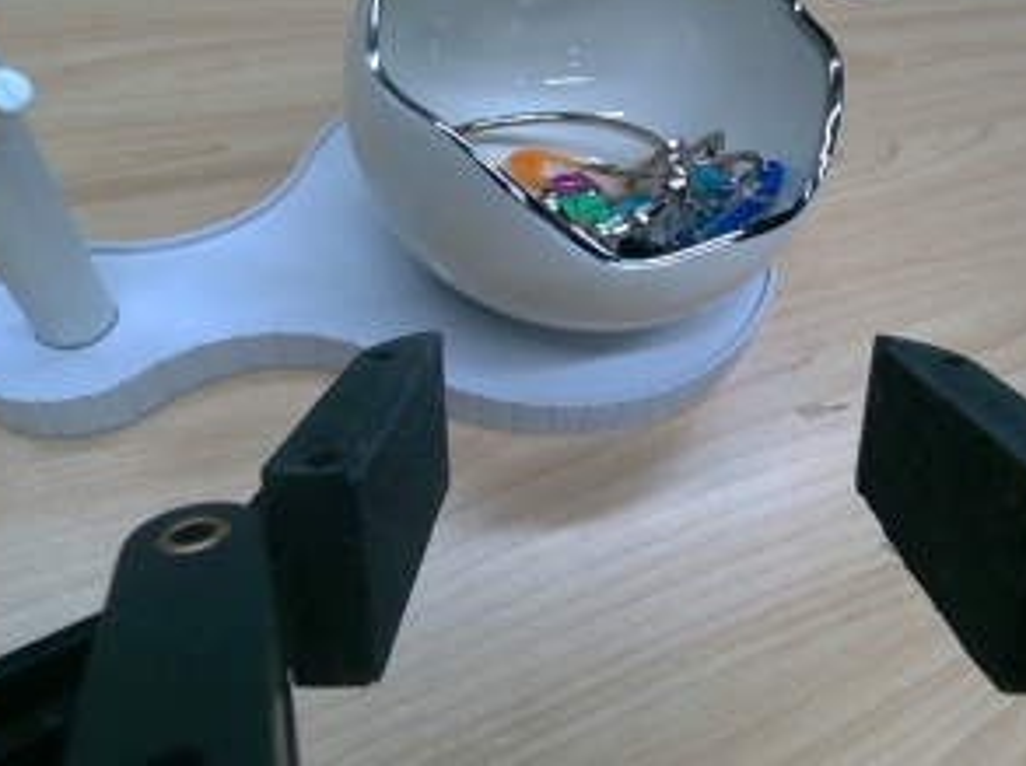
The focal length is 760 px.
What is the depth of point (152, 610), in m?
0.058
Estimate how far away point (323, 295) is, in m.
0.227
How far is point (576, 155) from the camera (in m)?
0.265
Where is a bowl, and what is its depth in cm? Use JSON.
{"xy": [593, 71], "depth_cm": 25.9}
